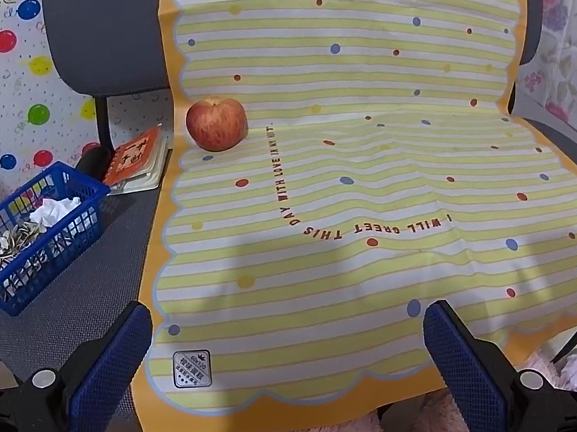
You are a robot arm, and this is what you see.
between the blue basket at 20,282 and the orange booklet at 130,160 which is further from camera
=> That's the orange booklet.
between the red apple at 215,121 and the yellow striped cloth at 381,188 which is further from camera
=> That's the red apple.
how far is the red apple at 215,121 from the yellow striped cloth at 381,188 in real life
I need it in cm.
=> About 21.6 cm, straight-line.
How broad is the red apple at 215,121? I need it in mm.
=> Around 80 mm, I'd say.
